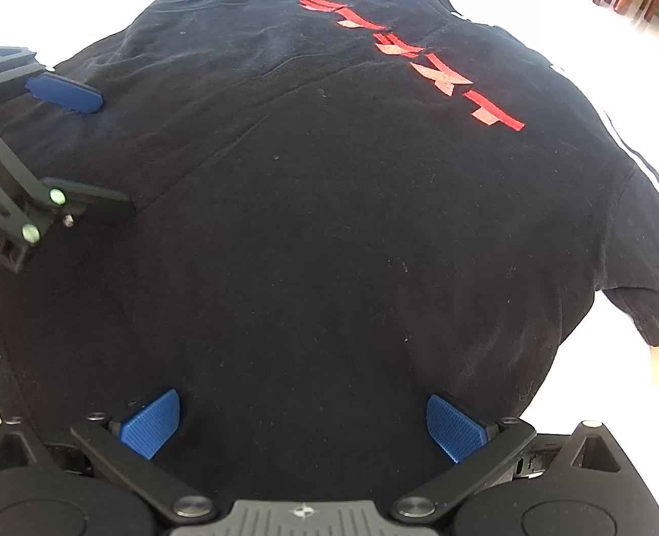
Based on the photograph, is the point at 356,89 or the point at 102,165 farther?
the point at 356,89

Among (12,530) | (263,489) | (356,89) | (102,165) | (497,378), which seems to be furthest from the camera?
(356,89)

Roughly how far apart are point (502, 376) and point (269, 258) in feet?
0.395

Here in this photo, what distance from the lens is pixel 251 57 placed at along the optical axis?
235 millimetres

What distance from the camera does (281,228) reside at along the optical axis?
17.9cm

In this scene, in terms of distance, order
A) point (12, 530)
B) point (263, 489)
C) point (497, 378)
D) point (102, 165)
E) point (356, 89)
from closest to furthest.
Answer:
point (12, 530) → point (263, 489) → point (497, 378) → point (102, 165) → point (356, 89)

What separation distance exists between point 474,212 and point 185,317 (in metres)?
0.154

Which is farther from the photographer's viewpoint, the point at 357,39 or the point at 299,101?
the point at 357,39

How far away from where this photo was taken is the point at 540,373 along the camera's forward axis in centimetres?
15.7

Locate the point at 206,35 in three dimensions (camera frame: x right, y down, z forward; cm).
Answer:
(-9.3, -18.8, 25.0)

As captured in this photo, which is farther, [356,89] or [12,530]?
[356,89]

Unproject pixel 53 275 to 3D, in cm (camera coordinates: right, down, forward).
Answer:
(-14.9, 0.0, 16.6)

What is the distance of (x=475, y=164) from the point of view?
0.207 m

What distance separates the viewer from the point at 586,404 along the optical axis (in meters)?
0.162

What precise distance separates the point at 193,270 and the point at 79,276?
0.066 metres

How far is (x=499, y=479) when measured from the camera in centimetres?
6.8

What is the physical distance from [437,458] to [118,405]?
14.2 centimetres

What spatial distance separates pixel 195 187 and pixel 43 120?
0.162m

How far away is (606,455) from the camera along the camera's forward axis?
0.065m

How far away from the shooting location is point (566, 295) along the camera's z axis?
0.173 m

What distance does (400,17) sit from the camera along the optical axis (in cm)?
28.0

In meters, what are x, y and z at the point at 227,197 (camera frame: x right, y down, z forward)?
(-0.051, -0.036, 0.185)

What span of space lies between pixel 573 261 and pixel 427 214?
91mm
